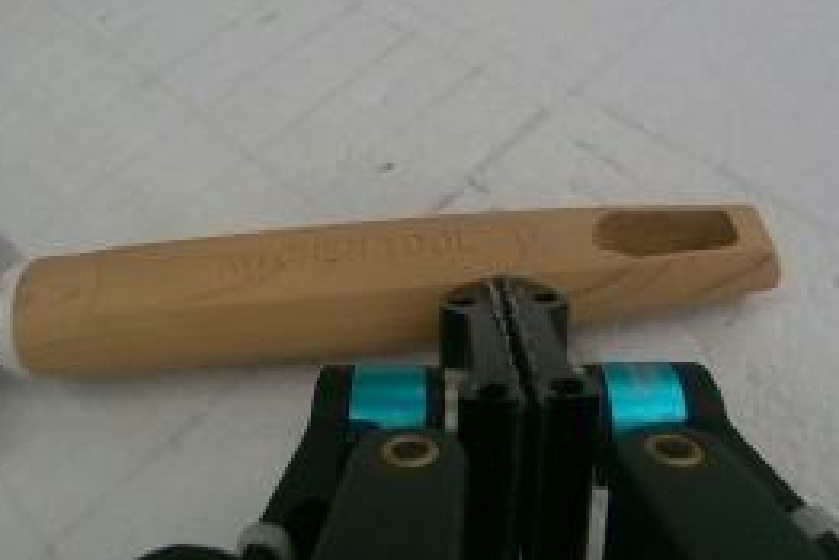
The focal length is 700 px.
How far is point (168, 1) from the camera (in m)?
0.174
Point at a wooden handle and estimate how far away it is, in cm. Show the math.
Position in the image: (325, 289)
Opposite edges: (12, 317), (771, 253)
Apparent size = √((771 - 12)² + (317 - 253)²) = 762 px
Actual size ≈ 11.7 cm
Depth = focal length × actual size / apparent size = 700 × 11.7 / 762 = 10.7 cm
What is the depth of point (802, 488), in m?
0.098
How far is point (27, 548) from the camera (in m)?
0.105
